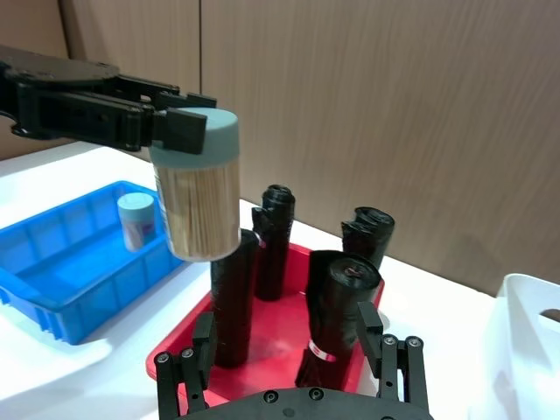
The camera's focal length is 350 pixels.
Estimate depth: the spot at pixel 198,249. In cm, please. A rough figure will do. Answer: 20 centimeters.
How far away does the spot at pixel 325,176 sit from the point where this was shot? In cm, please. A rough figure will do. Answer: 60 centimeters.
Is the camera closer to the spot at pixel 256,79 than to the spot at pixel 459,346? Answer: No.
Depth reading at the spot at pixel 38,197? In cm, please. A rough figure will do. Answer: 64 centimeters.
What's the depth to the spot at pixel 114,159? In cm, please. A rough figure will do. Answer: 82 centimeters.
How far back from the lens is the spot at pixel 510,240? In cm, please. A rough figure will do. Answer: 49 centimeters.
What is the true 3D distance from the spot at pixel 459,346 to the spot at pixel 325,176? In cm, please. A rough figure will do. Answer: 32 centimeters.
